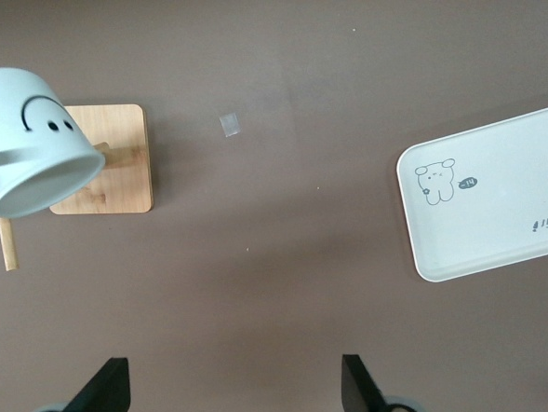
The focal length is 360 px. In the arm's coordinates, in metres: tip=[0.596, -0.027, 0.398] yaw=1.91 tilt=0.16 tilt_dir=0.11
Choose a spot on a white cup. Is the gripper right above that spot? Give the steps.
White cup: at (39, 158)
Where the gripper would land: (263, 204)
Error right in the image ≈ -0.165 m
Error up in the image ≈ 0.087 m
Image right, in the arm's axes = (cos(yaw), sin(yaw)) = (cos(1.91), sin(1.91)) = (-0.333, 0.943)
Image up, in the arm's axes = (-sin(yaw), cos(yaw)) = (-0.943, -0.333)
Move = error right × image right + error up × image up = -0.165 × (-0.333, 0.943) + 0.087 × (-0.943, -0.333) = (-0.027, -0.185) m
Goal = tip + move = (0.596, -0.027) + (-0.027, -0.185) = (0.569, -0.212) m
Distance to move = √((-0.027)² + (-0.185)²) = 0.187 m
Lined up (within 0.02 m)? 0.187 ≥ 0.02, so no
